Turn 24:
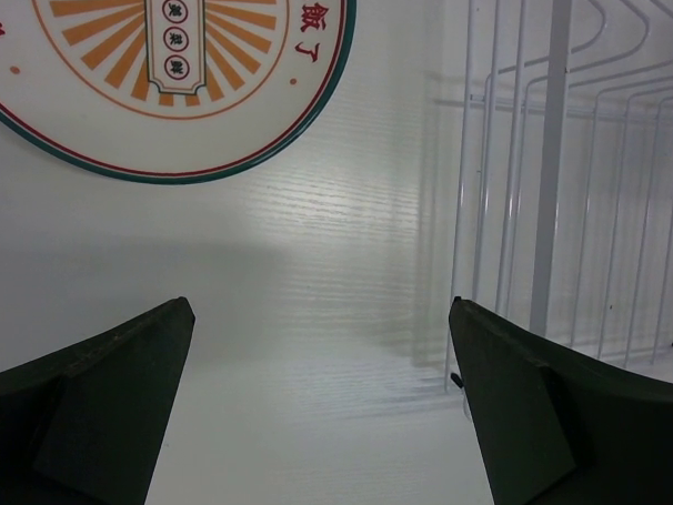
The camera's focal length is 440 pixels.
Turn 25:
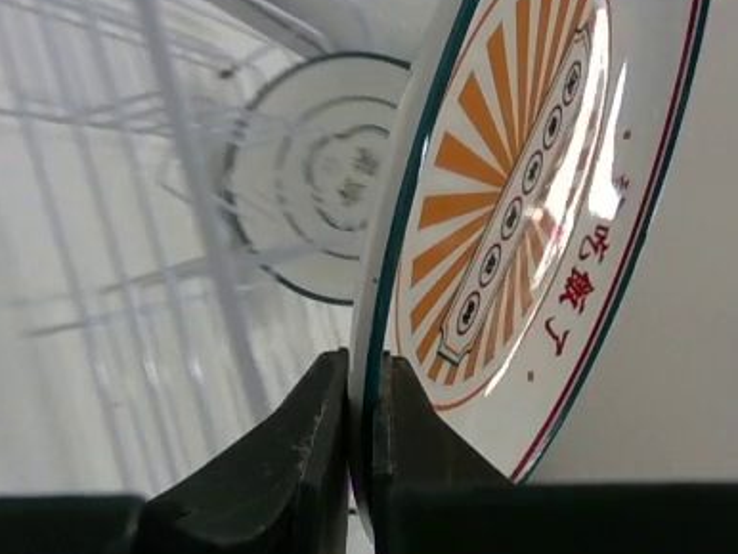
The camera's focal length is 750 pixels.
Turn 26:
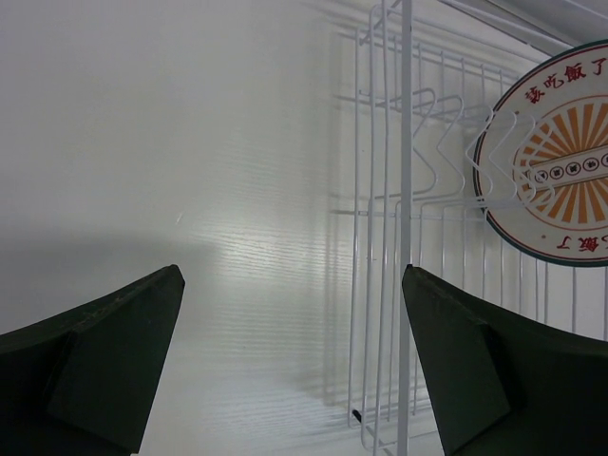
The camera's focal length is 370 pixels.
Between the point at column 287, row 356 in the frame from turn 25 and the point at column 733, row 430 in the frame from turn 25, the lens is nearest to the point at column 287, row 356 in the frame from turn 25.
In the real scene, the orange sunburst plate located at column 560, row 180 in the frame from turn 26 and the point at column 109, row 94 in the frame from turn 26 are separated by 16.5 in, point to point.
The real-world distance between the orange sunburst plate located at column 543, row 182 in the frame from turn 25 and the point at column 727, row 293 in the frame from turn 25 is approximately 37.2 in.
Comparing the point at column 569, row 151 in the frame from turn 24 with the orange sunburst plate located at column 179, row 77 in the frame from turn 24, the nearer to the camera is the orange sunburst plate located at column 179, row 77 in the frame from turn 24.
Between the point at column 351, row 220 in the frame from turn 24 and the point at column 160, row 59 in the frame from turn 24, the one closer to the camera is the point at column 160, row 59 in the frame from turn 24.
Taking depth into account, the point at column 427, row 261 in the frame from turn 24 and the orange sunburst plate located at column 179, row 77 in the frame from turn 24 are 7.4 in apart.
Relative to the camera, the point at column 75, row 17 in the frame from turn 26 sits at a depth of 10.4 in.
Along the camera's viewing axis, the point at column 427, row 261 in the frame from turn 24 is 11.7 in out.
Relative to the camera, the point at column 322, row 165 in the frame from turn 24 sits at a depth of 10.5 in.
